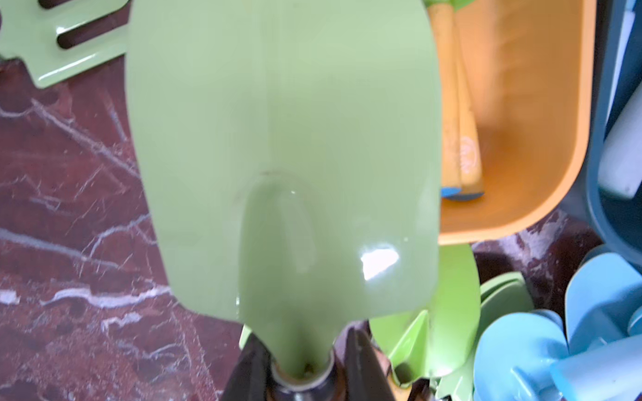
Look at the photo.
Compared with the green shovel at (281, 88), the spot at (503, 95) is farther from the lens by 14 centimetres.
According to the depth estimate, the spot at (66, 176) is 23 centimetres from the camera.
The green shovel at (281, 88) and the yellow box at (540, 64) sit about 18 centimetres from each other.
